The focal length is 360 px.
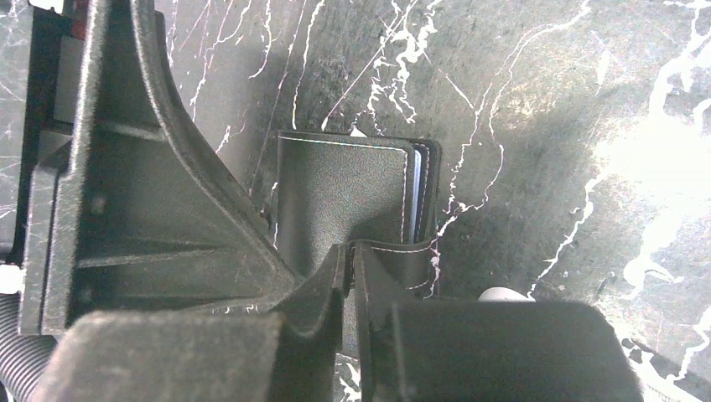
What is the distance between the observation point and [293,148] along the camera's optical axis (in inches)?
6.43

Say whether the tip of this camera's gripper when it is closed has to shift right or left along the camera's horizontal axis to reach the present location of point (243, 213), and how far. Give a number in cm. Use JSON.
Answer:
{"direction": "left", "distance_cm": 3.9}

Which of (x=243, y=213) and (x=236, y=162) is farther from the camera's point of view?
(x=236, y=162)

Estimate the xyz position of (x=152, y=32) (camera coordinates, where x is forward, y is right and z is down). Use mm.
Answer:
(91, -51, -43)

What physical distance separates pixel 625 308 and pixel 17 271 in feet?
0.666

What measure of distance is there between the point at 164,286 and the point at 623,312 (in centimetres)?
16.8

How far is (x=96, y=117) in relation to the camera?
0.306 feet

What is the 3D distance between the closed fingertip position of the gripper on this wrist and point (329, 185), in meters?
0.030

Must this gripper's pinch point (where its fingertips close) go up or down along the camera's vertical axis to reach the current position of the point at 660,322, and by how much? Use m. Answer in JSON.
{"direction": "down", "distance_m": 0.024}

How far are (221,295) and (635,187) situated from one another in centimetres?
15.6

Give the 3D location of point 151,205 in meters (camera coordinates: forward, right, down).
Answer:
(0.116, -0.066, 0.000)

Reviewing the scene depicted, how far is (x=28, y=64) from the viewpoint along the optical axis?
3.74 inches

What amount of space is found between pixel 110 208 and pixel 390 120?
113 mm

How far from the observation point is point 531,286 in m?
0.149

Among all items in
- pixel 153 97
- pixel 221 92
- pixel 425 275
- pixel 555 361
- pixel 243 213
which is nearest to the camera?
pixel 555 361

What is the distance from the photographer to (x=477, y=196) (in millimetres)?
153

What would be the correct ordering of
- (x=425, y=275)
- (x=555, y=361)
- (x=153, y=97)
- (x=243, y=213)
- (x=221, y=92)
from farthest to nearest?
(x=221, y=92) → (x=425, y=275) → (x=243, y=213) → (x=153, y=97) → (x=555, y=361)

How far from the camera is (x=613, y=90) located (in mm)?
126

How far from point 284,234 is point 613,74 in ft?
0.483

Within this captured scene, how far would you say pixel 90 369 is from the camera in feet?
0.099

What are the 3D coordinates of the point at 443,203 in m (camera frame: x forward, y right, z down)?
(0.160, 0.039, 0.000)

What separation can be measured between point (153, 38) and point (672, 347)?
0.638 feet

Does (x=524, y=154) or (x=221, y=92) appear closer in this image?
(x=524, y=154)

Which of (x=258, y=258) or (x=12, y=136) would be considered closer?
(x=12, y=136)

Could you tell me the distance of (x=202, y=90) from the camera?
0.216 metres

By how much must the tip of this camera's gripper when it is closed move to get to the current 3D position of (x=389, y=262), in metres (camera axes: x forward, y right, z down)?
(0.002, 0.016, 0.005)

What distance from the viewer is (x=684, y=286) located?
126 millimetres
